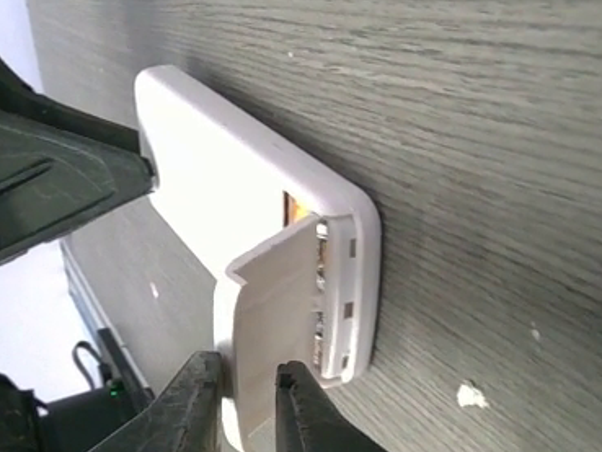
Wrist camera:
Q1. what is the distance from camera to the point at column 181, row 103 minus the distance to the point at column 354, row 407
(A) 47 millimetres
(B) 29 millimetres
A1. (B) 29 millimetres

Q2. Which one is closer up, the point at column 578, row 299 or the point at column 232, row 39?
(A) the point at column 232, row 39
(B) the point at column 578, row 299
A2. (B) the point at column 578, row 299

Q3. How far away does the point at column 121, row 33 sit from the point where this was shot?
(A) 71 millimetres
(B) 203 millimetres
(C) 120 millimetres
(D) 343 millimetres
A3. (D) 343 millimetres

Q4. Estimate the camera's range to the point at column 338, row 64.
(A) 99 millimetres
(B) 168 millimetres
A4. (B) 168 millimetres

